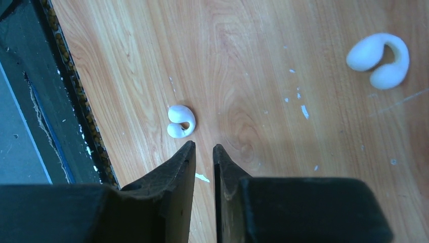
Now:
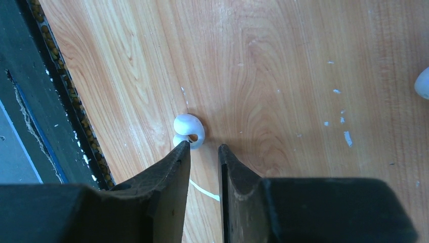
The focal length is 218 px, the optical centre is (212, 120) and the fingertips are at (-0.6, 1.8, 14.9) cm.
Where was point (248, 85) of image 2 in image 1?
[222, 71]
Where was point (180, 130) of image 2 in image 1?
[173, 118]
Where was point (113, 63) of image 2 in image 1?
[113, 59]
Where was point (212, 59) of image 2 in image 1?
[193, 51]
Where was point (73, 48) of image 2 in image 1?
[81, 49]
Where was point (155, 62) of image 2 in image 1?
[148, 57]
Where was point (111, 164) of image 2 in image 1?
[110, 153]
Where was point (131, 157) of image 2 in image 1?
[128, 144]
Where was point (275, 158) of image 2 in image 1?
[248, 134]
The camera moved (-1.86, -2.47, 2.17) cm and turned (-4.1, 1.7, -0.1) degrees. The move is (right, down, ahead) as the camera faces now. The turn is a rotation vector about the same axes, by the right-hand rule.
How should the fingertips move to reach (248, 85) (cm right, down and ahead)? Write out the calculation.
Match in image 1: (222, 71)
Lens distortion: small
With the camera's turn undone = (222, 71) rotated by (4.1, -1.7, 0.1) degrees = (216, 54)
Shift in x = 216 - 248 = -32 px
Pixels from centre = 216 - 212 = 4 px
Depth = (focal length × move right - pixels from centre × move ahead) / shift = (218 × (-1.86) - 4 × 2.17) / (-32) = (-405.48 - 8.68) / (-32) = -414.16 / (-32) = 12.9 cm
Right of the camera = (x - centre x) × depth / focal length = (248 - 212) × 12.9 / 218 = 2.1 cm
Down from the camera = (y - centre y) × depth / focal length = (85 - 120) × 12.9 / 218 = -2.1 cm
Offset = (right, down, depth) - fingertips = (2.1, -2.1, 12.9) - (-0.6, 1.8, 14.9) = (2.7, -3.9, -2.0) cm
Would the fingertips close on that exact spot? no
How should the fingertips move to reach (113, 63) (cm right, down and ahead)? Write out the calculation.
Match in image 1: (113, 59)
Lens distortion: small
With the camera's turn undone = (113, 59) rotated by (4.1, -1.7, 0.1) degrees = (103, 41)
Shift in y = 41 - 63 = -22 px
Pixels from centre = 41 - 120 = -79 px
Depth = (focal length × move down - pixels from centre × move ahead) / shift = (218 × (-2.47) - (-79) × 2.17) / (-22) = (-538.46 - (-171.43)) / (-22) = -367.03 / (-22) = 16.7 cm
Right of the camera = (x - centre x) × depth / focal length = (113 - 212) × 16.7 / 218 = -7.6 cm
Down from the camera = (y - centre y) × depth / focal length = (63 - 120) × 16.7 / 218 = -4.4 cm
Offset = (right, down, depth) - fingertips = (-7.6, -4.4, 16.7) - (-0.6, 1.8, 14.9) = (-7.0, -6.2, 1.8) cm
Would the fingertips close on that exact spot? no
